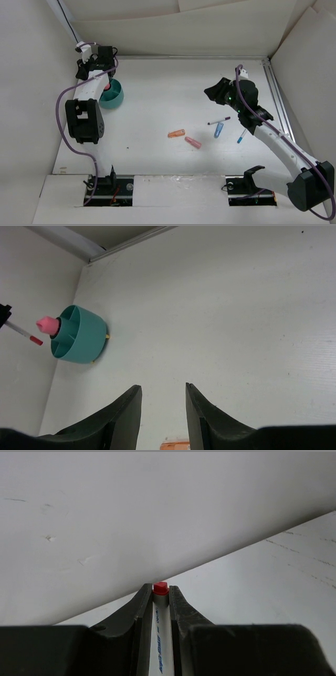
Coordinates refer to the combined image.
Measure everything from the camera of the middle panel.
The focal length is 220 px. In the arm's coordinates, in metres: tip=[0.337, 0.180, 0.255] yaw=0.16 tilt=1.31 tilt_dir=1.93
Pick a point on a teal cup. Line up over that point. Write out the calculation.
Teal cup: pixel (84, 340)
Spot straight below the gripper: (263, 418)
Error right in the image ≈ -0.364 m
Error up in the image ≈ 0.208 m
Image right, in the arm's axes = (cos(yaw), sin(yaw)) = (cos(0.16), sin(0.16)) = (0.987, 0.159)
Image up, in the arm's axes = (-sin(yaw), cos(yaw)) = (-0.159, 0.987)
Move = error right × image right + error up × image up = -0.364 × (0.987, 0.159) + 0.208 × (-0.159, 0.987) = (-0.392, 0.147) m
New position = tip + move = (0.337, 0.180) + (-0.392, 0.147) = (-0.055, 0.327) m
Distance to move = √((-0.392)² + 0.147²) = 0.419 m
Already lined up (within 0.02 m)? 0.419 ≥ 0.02, so no
